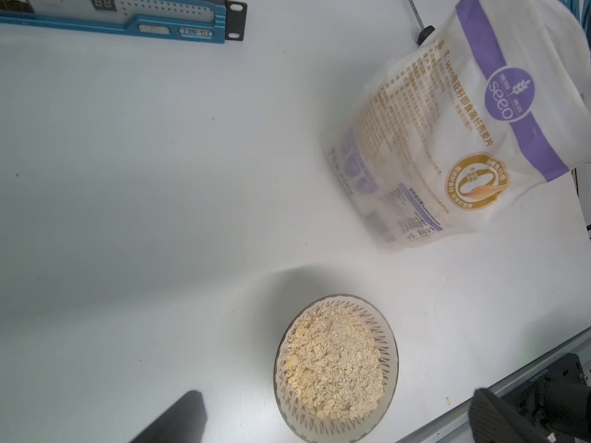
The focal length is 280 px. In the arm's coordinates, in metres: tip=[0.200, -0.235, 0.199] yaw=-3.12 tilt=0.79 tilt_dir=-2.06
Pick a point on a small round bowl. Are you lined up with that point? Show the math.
Small round bowl: pixel (324, 432)
Where the gripper would land, going straight down: (249, 339)
Offset right in the image ~ 0.056 m
Offset up in the image ~ -0.067 m
Image right, in the arm's axes = (cos(yaw), sin(yaw)) = (cos(-3.12), sin(-3.12)) = (-1.000, -0.022)
Image up, in the arm's axes = (-sin(yaw), cos(yaw)) = (0.022, -1.000)
Move = offset right * image right + offset up * image up = 0.056 * (-1.000, -0.022) + (-0.067) * (0.022, -1.000) = (-0.057, 0.066) m
Target = tip + move = (0.200, -0.235) + (-0.057, 0.066) = (0.143, -0.169) m
Distance to move = sqrt((-0.057)**2 + 0.066**2) = 0.087 m
Lined up (within 0.02 m)? 0.087 >= 0.02, so no
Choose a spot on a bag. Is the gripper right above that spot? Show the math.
Bag: pixel (474, 121)
Where the gripper would land, going straight down: (249, 339)
Offset right in the image ~ 0.117 m
Offset up in the image ~ 0.146 m
Image right, in the arm's axes = (cos(yaw), sin(yaw)) = (cos(-3.12), sin(-3.12)) = (-1.000, -0.022)
Image up, in the arm's axes = (-sin(yaw), cos(yaw)) = (0.022, -1.000)
Move = offset right * image right + offset up * image up = 0.117 * (-1.000, -0.022) + 0.146 * (0.022, -1.000) = (-0.114, -0.149) m
Target = tip + move = (0.200, -0.235) + (-0.114, -0.149) = (0.086, -0.384) m
Distance to move = sqrt((-0.114)**2 + (-0.149)**2) = 0.188 m
Lined up (within 0.02 m)? 0.188 >= 0.02, so no
